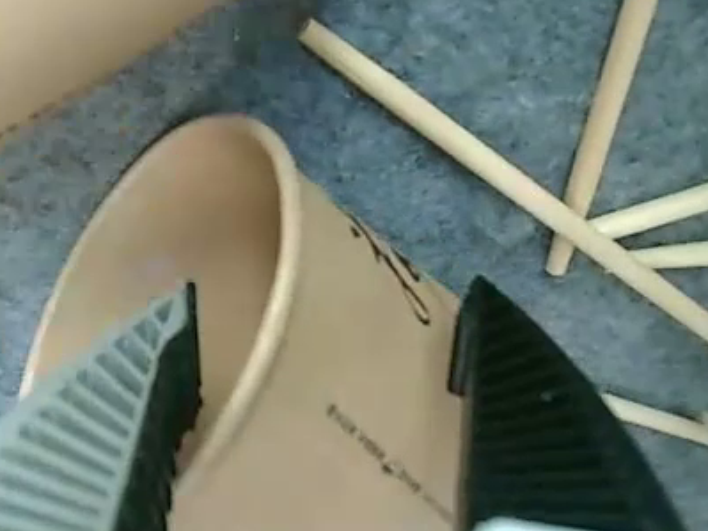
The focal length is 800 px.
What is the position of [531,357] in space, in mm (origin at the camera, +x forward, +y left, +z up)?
(119, -25, -13)

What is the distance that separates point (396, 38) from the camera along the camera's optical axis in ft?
0.493

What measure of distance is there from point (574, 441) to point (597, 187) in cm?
8.9

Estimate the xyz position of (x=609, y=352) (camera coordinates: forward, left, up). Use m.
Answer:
(0.227, -0.068, -0.023)

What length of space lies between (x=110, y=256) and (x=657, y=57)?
0.386 feet

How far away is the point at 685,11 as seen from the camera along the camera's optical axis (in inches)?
5.95

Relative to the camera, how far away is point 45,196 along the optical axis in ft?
0.540

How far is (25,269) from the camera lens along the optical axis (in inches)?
6.97

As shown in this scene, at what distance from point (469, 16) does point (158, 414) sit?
91 millimetres

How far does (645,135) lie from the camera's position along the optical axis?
17.1cm

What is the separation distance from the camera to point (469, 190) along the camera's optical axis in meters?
0.182

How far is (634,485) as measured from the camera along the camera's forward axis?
3.78 inches

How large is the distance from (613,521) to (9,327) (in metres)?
0.147

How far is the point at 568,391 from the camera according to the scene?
4.40 inches

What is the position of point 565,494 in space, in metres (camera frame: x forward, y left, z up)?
(0.094, -0.023, -0.025)

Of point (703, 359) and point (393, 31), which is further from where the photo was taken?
point (703, 359)

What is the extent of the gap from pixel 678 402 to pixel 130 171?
176 millimetres

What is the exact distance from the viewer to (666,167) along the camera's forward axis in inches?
7.05

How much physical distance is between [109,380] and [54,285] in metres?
0.079
